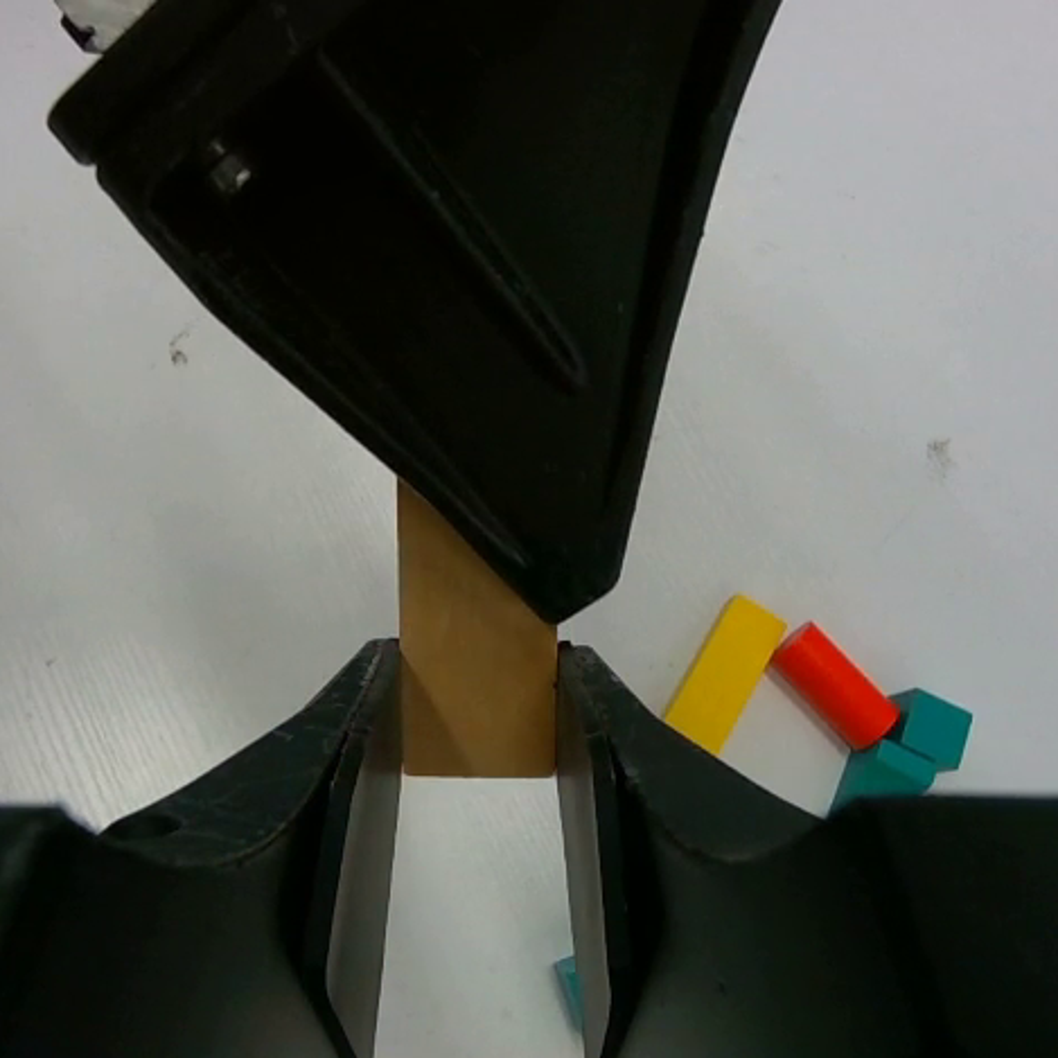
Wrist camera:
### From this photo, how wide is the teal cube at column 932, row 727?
0.028 m

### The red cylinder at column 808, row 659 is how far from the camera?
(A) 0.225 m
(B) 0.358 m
(B) 0.358 m

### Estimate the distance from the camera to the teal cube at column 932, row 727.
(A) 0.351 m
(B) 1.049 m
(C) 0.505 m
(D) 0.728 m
(A) 0.351 m

